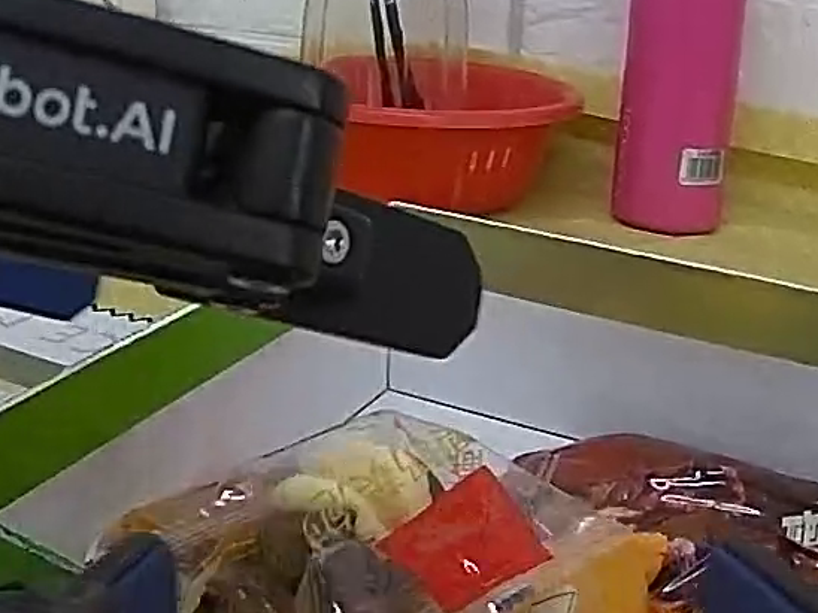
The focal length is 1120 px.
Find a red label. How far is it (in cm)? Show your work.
Pixel: (470, 542)
Edges: (430, 503), (494, 588)
Apparent size = √((494 - 430)² + (588 - 503)²) = 106 px
Physical size ≈ 1.9 cm
Depth = focal length × physical size / apparent size = 1120 × 1.9 / 106 = 20.1 cm
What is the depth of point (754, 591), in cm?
11.4
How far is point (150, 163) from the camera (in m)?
0.09
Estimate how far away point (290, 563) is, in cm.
19.8
